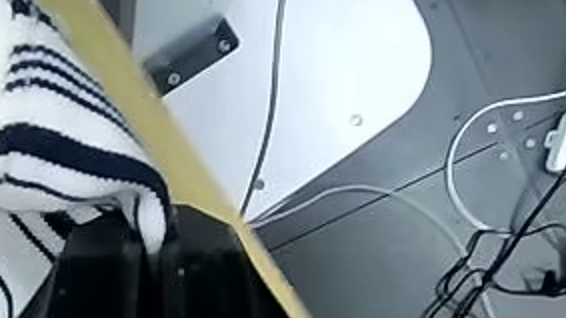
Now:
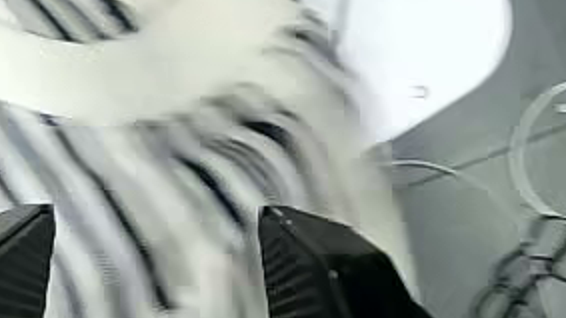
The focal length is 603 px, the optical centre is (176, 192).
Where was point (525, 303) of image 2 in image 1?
[467, 315]
